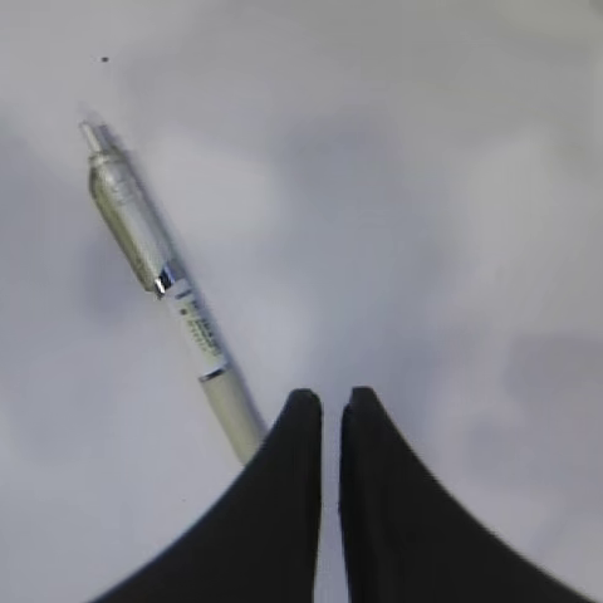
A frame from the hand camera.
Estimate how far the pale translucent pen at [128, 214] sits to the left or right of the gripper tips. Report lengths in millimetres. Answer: Left 68 mm
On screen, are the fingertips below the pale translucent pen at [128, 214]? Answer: Yes
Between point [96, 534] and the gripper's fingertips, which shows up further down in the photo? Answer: Point [96, 534]
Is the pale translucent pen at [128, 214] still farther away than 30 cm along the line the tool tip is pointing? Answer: No
